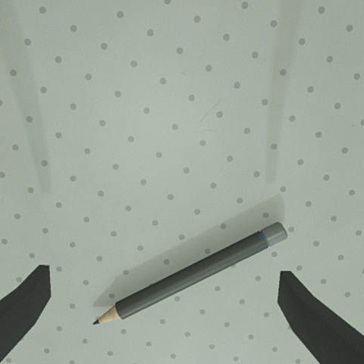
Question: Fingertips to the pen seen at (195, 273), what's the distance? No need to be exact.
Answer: 1 inch.

